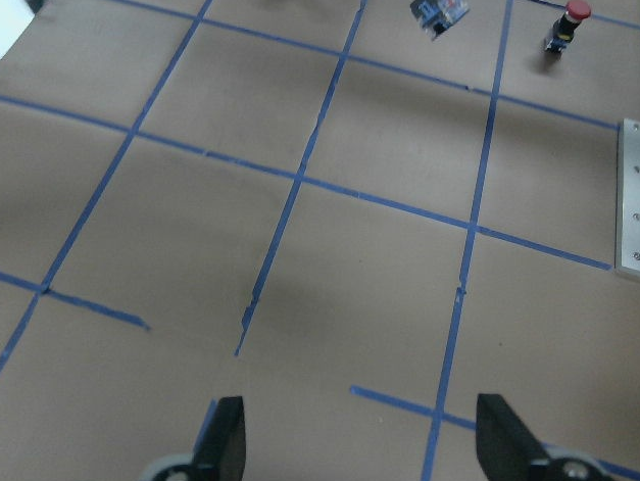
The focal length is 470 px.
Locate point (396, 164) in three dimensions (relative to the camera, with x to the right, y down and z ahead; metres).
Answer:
(0.106, -0.105, 0.659)

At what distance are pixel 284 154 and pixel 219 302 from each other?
0.734ft

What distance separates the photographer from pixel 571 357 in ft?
1.844

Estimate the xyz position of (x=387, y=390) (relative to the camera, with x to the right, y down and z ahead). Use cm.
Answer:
(7.6, 16.9, 53.3)

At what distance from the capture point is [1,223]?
0.585 meters

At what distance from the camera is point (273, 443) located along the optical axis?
50.3 centimetres

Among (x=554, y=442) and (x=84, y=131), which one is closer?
(x=554, y=442)

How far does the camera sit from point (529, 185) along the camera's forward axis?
65.9 centimetres

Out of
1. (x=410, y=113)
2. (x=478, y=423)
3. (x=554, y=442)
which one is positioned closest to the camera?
(x=478, y=423)

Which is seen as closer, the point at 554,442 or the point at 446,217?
the point at 554,442

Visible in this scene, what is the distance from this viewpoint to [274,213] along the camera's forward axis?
615 millimetres

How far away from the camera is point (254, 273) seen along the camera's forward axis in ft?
1.904

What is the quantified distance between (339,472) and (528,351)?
0.261m

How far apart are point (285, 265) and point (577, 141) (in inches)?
18.52

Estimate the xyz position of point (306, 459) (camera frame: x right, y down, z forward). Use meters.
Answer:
(-0.014, 0.231, 0.499)

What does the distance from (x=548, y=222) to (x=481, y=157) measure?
0.127 m

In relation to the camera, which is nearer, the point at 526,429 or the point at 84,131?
the point at 526,429

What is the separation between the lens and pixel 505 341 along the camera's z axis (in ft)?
1.854

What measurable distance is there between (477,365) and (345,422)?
168 mm

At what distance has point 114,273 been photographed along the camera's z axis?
1.866ft

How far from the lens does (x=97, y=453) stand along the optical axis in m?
0.488

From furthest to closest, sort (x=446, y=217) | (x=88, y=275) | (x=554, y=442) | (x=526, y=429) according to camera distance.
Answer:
1. (x=446, y=217)
2. (x=88, y=275)
3. (x=554, y=442)
4. (x=526, y=429)

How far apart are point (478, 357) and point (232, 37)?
0.586m
